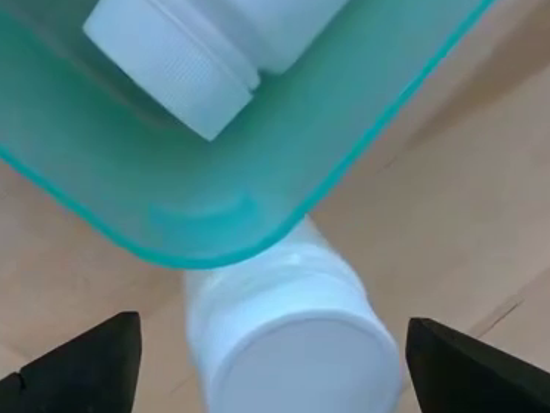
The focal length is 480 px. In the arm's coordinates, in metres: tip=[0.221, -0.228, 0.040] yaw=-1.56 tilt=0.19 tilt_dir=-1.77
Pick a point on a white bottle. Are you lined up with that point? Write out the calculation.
White bottle: at (192, 39)
Spot straight below the gripper: (281, 341)
Gap right in the image ≈ -0.017 m
Gap up in the image ≈ 0.063 m
Image right, in the arm's axes = (cos(yaw), sin(yaw)) = (cos(-1.56), sin(-1.56)) = (0.011, -1.000)
Image up, in the arm's axes = (-sin(yaw), cos(yaw)) = (1.000, 0.011)
Move = gap right × image right + gap up × image up = -0.017 × (0.011, -1.000) + 0.063 × (1.000, 0.011) = (0.063, 0.018) m
Goal = tip + move = (0.221, -0.228) + (0.063, 0.018) = (0.284, -0.210) m
Distance to move = √(0.063² + 0.018²) = 0.066 m
Lined up (within 0.02 m)? 0.066 ≥ 0.02, so no
